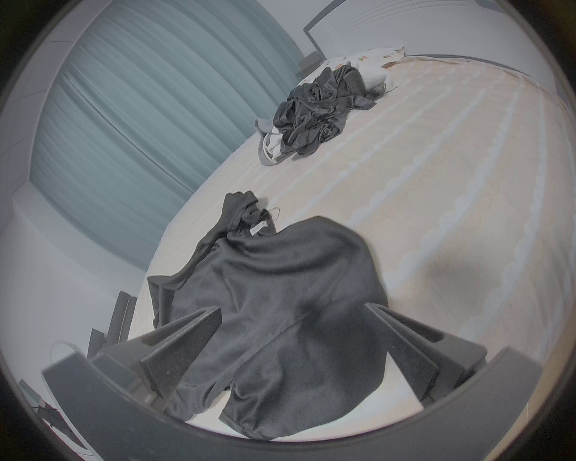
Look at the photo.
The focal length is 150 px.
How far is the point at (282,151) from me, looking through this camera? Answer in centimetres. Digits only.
31.3
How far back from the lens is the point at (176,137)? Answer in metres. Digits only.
1.095
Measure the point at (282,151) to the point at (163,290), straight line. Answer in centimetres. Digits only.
46.3
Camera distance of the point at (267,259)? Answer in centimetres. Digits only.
20.3
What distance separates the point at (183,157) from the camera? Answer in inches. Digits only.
48.4
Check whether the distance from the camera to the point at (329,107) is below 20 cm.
no
